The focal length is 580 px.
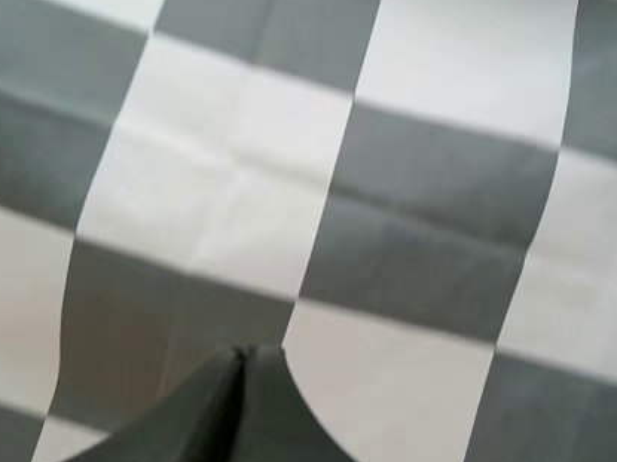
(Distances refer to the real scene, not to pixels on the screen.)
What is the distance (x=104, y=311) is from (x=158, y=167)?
0.110 meters

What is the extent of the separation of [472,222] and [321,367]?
0.494ft

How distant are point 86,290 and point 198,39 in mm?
195

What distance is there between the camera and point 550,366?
424 millimetres

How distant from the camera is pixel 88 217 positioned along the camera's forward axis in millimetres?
400

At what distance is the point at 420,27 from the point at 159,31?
18.8 cm

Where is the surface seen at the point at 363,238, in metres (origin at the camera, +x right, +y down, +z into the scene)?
(0.039, 0.005, 0.409)

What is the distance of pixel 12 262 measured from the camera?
16.16 inches

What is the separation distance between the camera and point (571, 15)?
42.3cm

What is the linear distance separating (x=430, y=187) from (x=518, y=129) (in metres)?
0.078

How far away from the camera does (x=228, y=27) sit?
0.410 metres

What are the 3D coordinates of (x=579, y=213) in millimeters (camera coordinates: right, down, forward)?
(198, -13, 418)

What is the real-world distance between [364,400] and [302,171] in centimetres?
17.1

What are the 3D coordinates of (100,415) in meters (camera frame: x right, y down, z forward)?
(-0.154, 0.137, 0.432)

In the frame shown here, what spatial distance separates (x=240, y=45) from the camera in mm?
410

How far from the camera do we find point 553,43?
421 millimetres

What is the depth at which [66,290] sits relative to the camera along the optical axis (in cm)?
41.2

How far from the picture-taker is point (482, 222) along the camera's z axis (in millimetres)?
415
